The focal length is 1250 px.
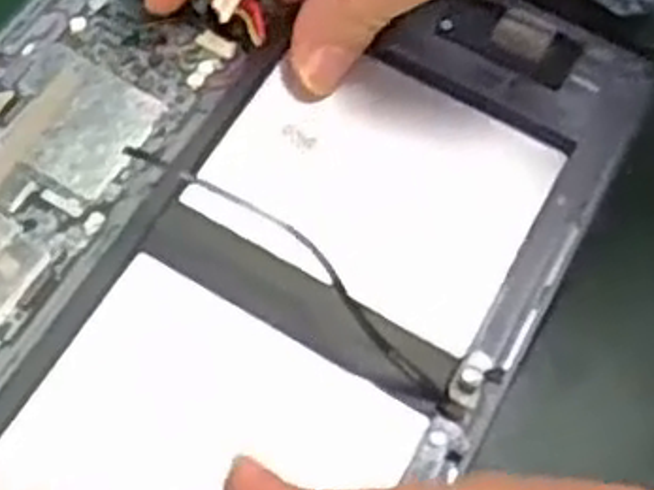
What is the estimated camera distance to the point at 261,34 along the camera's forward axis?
1.170 feet

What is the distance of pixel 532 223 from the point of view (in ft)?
1.13

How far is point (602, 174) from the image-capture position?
351mm

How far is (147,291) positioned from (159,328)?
0.034ft

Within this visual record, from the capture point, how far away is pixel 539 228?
342mm

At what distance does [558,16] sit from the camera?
37.9cm

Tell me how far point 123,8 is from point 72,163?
2.22 inches

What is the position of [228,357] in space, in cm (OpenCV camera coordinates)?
(-2.4, 2.7, 30.9)

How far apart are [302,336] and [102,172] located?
6.9cm

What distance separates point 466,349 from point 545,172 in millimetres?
63

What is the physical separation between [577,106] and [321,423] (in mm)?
124

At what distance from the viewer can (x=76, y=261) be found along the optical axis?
314 mm

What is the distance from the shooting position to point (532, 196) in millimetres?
349

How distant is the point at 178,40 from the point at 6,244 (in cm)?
8.2

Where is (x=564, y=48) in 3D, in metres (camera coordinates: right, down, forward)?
(0.069, -0.058, 0.374)

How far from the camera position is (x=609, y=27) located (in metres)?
0.38

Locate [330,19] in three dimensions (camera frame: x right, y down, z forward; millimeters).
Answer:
(1, -61, 340)

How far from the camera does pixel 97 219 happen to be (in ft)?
1.05
